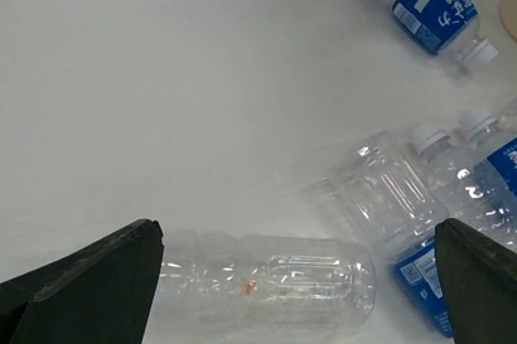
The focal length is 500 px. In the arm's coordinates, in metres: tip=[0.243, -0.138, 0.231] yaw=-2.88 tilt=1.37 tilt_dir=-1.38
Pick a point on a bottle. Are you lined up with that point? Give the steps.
Bottle: at (430, 6)
Spot straight below the gripper: (205, 334)
Gap right in the picture ≈ 0.180 m
Gap up in the picture ≈ 0.306 m
Picture right, in the arm's axes = (cos(yaw), sin(yaw)) = (cos(-2.88), sin(-2.88)) = (-0.966, -0.259)
Picture up, in the arm's axes = (-sin(yaw), cos(yaw)) = (0.259, -0.966)
Move = gap right * picture right + gap up * picture up = 0.180 * (-0.966, -0.259) + 0.306 * (0.259, -0.966) = (-0.095, -0.342) m
Target = tip + move = (0.243, -0.138) + (-0.095, -0.342) = (0.148, -0.480) m
Length of the move = sqrt((-0.095)^2 + (-0.342)^2) = 0.355 m
Lined up (within 0.02 m)? 0.355 >= 0.02, so no
